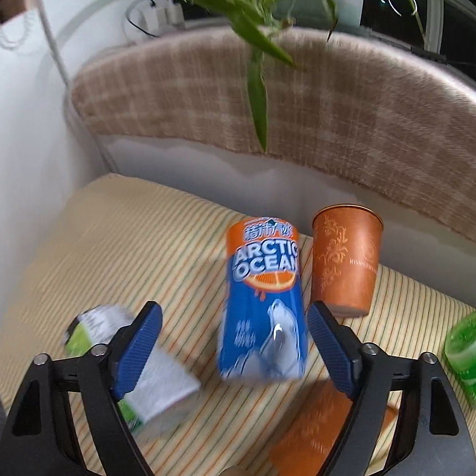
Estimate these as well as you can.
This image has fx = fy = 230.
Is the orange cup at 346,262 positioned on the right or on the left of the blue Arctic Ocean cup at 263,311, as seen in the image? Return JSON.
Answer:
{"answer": "right"}
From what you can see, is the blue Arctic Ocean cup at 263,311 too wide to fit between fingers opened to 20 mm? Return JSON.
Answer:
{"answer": true}
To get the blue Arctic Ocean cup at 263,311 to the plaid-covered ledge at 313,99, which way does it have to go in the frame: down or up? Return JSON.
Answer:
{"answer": "up"}
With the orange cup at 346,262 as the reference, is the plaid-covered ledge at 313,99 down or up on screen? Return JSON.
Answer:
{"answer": "up"}
